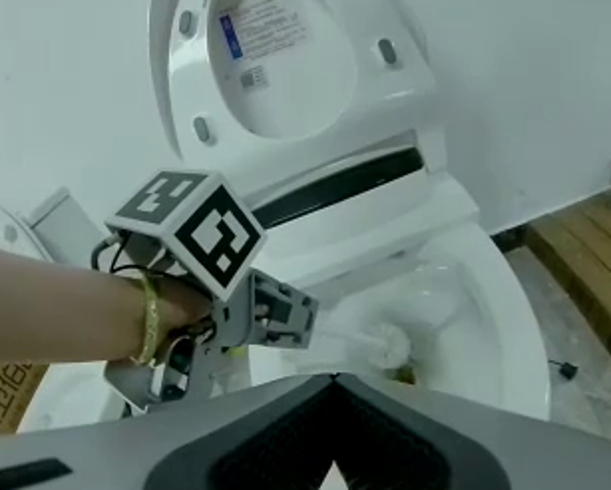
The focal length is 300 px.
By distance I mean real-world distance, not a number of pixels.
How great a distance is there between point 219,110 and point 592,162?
38.88 inches

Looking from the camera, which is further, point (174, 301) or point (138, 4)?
point (138, 4)

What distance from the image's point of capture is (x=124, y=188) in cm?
72.5

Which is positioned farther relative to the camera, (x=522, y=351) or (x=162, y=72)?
(x=162, y=72)

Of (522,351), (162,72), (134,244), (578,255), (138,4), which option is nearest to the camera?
(134,244)

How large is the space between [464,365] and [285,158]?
0.424 metres

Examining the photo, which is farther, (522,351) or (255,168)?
(255,168)

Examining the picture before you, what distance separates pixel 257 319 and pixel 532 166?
0.816 metres

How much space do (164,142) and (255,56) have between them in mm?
326

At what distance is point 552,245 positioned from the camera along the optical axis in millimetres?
668

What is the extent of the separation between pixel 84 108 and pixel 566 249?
50.24 inches

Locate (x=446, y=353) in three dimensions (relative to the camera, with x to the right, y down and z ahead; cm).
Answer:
(23.7, 18.8, 46.5)

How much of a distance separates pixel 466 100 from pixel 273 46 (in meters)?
0.445

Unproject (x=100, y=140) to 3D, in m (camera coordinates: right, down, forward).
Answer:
(-0.511, -0.250, 0.652)

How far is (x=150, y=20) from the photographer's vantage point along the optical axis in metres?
0.387

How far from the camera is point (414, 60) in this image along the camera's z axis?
370 mm

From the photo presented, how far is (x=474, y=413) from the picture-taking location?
0.239 feet

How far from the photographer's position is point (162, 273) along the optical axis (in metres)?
0.204

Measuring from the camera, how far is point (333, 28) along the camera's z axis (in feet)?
1.393

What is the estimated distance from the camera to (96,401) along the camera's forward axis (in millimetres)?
530

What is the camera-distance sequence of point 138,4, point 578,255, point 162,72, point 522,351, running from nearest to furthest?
1. point 522,351
2. point 162,72
3. point 138,4
4. point 578,255

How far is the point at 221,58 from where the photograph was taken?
1.441 feet

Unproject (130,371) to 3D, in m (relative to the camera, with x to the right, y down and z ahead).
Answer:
(-0.130, 0.093, 0.201)
